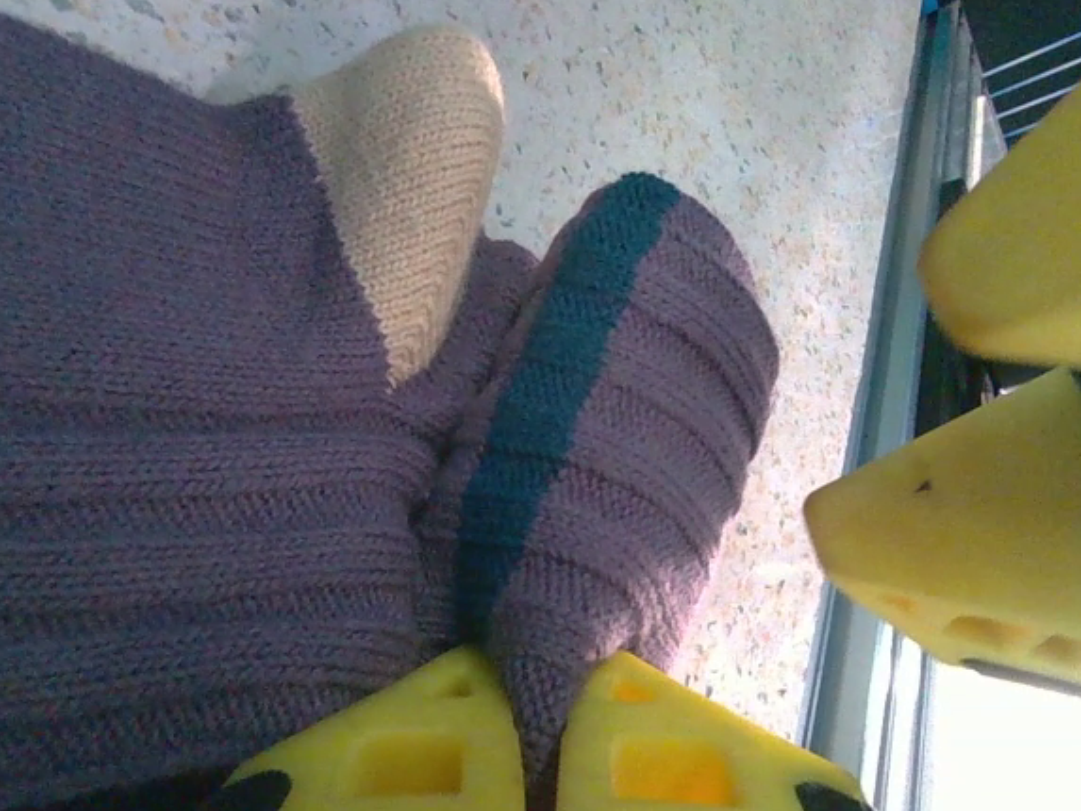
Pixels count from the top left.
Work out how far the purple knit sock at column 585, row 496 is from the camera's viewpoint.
0.086 meters

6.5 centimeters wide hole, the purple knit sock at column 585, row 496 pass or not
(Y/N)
Y

